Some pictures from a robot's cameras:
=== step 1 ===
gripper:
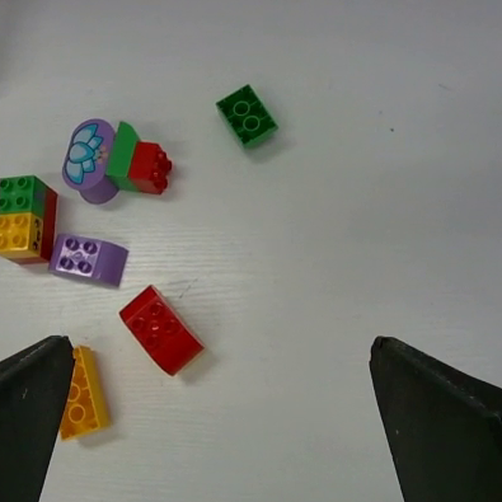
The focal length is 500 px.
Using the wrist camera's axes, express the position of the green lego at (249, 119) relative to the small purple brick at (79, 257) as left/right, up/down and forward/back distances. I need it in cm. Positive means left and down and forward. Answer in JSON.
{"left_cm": -13.4, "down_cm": -10.9, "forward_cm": 0.3}

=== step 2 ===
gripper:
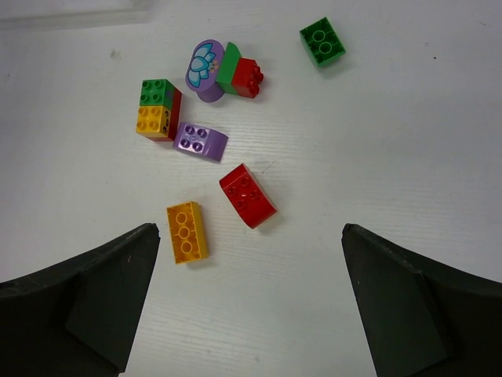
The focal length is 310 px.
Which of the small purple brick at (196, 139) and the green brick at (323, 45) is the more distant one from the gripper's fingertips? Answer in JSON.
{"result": "green brick"}

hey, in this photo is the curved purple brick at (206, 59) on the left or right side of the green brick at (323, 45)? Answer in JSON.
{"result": "left"}

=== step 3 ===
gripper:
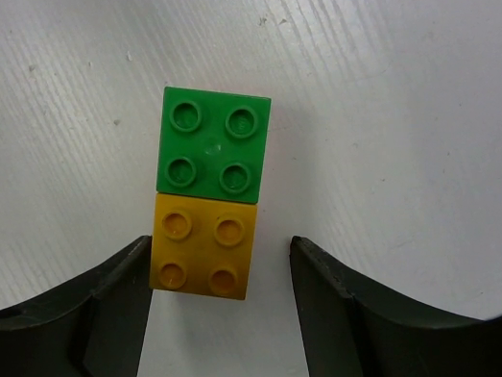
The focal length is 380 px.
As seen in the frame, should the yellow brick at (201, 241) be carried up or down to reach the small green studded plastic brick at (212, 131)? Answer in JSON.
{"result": "up"}

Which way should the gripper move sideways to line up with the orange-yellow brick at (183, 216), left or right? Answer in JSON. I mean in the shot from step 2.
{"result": "left"}

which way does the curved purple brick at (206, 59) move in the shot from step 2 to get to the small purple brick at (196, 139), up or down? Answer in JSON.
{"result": "down"}

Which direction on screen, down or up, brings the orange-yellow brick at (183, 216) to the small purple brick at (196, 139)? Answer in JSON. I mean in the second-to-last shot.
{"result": "up"}

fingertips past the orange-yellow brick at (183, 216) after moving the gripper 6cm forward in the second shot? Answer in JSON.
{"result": false}

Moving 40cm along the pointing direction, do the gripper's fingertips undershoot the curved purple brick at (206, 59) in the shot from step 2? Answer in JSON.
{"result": false}

